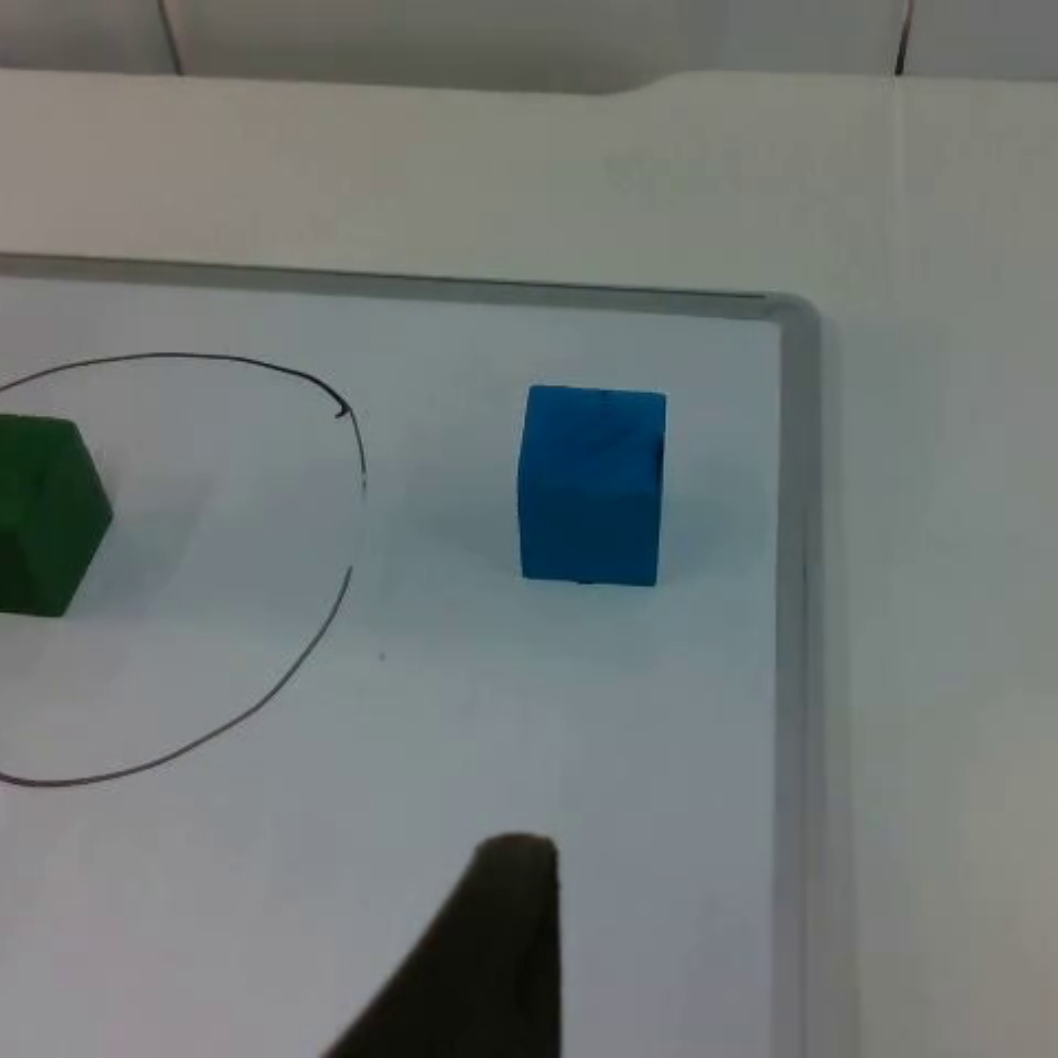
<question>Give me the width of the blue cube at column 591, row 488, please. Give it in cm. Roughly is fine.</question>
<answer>5 cm.</answer>
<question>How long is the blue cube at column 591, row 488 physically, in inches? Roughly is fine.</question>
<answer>3 in.</answer>
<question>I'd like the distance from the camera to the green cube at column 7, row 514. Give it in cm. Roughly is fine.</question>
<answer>43 cm.</answer>
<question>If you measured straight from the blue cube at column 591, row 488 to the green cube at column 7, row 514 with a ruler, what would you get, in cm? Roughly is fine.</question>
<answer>19 cm.</answer>
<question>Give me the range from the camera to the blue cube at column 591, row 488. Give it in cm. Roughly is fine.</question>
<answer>44 cm.</answer>
